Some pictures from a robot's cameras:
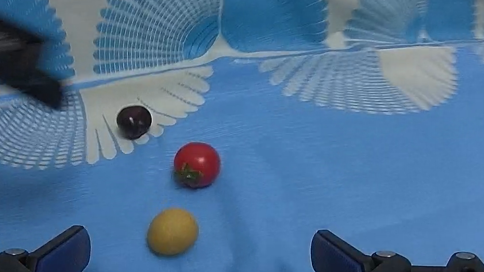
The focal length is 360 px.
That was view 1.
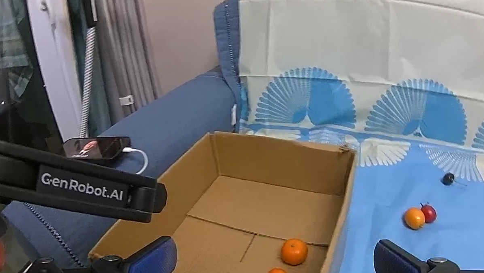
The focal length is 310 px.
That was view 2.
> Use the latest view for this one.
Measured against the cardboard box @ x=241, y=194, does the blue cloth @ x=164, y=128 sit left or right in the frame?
left
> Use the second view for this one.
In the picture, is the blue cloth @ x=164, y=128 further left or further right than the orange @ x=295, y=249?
left
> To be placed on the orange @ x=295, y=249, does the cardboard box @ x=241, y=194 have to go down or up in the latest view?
down
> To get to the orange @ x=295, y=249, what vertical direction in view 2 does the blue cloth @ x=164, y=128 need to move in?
down
